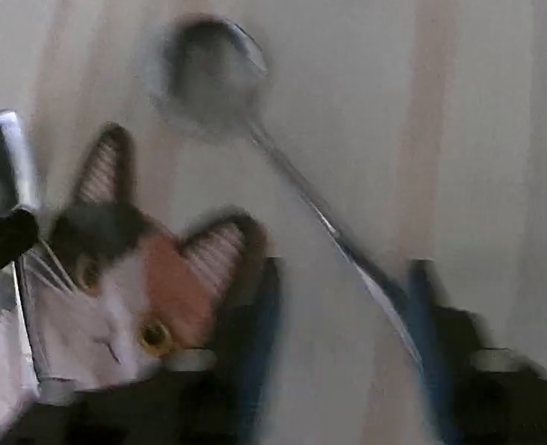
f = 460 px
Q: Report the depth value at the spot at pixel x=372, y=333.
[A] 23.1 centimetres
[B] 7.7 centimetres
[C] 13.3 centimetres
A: [C] 13.3 centimetres
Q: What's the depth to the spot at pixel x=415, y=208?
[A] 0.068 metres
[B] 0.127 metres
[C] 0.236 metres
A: [B] 0.127 metres
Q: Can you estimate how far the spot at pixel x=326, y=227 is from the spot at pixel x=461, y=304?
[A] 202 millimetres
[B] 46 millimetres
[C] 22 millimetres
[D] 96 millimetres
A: [B] 46 millimetres
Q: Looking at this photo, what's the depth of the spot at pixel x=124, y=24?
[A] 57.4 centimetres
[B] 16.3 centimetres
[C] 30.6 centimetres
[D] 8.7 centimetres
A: [B] 16.3 centimetres
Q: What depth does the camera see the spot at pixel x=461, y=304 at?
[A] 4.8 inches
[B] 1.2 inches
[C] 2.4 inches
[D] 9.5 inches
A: [A] 4.8 inches
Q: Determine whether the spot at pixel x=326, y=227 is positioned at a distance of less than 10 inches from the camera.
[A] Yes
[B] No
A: [A] Yes
